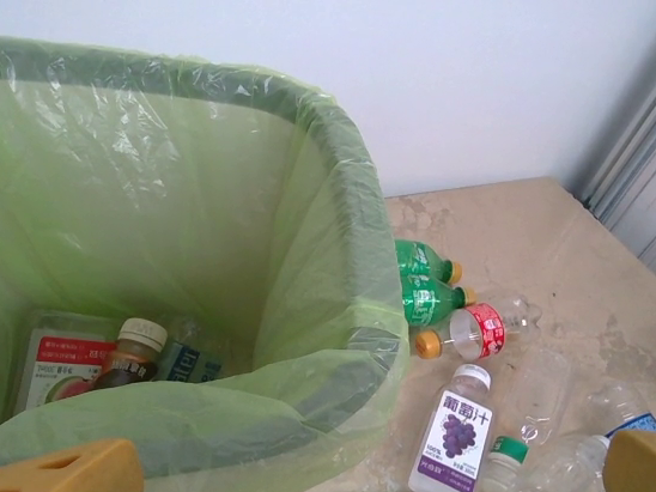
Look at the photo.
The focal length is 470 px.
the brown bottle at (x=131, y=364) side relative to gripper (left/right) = Left
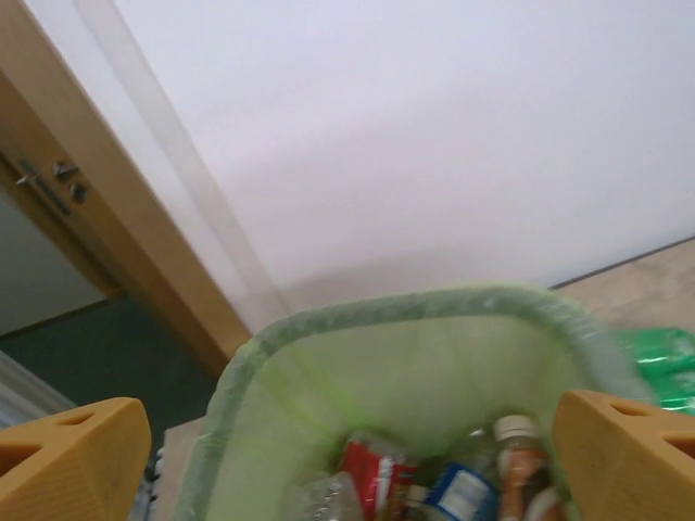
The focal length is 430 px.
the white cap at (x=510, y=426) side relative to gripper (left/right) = Right
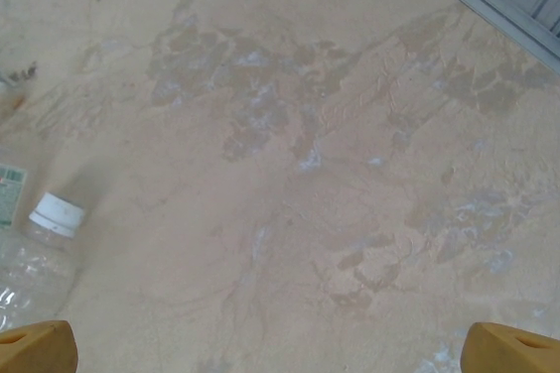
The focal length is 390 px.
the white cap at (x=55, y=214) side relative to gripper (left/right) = Left
